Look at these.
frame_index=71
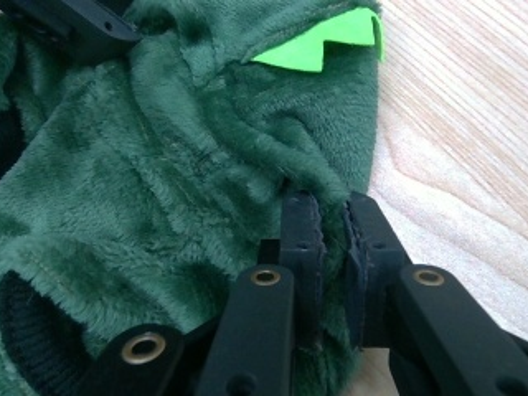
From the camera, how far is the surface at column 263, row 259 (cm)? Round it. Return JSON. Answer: {"result_cm": 8}
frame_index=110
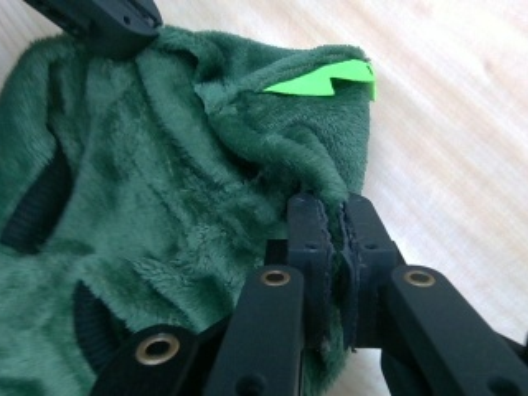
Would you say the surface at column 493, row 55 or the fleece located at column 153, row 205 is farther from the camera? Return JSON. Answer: {"result": "surface at column 493, row 55"}
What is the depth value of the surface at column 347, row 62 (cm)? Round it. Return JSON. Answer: {"result_cm": 11}
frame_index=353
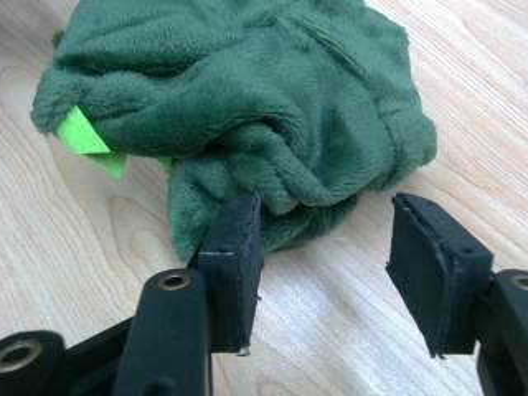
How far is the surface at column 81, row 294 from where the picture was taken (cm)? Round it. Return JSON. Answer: {"result_cm": 14}
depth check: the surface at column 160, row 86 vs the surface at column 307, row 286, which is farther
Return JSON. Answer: {"result": "surface at column 307, row 286"}
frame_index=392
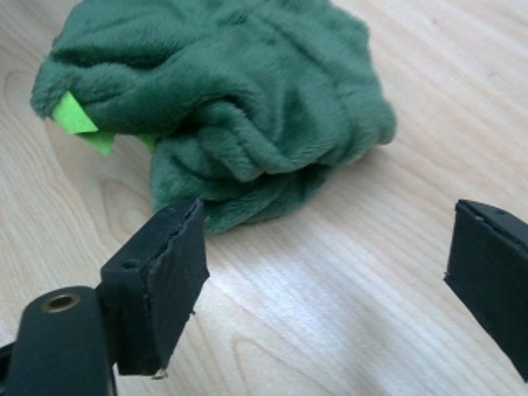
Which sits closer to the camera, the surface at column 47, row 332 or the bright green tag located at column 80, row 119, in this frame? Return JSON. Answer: {"result": "surface at column 47, row 332"}
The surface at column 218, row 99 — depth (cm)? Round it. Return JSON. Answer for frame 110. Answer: {"result_cm": 12}
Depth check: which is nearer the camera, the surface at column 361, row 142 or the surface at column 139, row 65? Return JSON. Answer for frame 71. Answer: {"result": "surface at column 361, row 142"}
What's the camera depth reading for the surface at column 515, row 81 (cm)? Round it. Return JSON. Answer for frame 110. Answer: {"result_cm": 16}
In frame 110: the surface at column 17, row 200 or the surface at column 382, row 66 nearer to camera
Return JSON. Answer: {"result": "surface at column 17, row 200"}
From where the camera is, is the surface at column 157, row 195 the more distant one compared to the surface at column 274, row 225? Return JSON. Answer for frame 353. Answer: {"result": true}
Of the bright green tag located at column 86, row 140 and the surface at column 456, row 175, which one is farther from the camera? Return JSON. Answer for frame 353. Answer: {"result": "surface at column 456, row 175"}
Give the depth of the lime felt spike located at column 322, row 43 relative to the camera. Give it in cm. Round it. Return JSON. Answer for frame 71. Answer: {"result_cm": 10}
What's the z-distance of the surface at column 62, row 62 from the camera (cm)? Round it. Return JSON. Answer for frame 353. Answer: {"result_cm": 12}
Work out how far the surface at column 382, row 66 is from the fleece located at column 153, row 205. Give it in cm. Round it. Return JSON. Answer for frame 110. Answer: {"result_cm": 12}
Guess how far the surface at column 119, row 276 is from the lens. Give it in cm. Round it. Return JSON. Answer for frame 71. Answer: {"result_cm": 9}
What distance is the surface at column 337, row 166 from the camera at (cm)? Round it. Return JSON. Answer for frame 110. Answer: {"result_cm": 10}
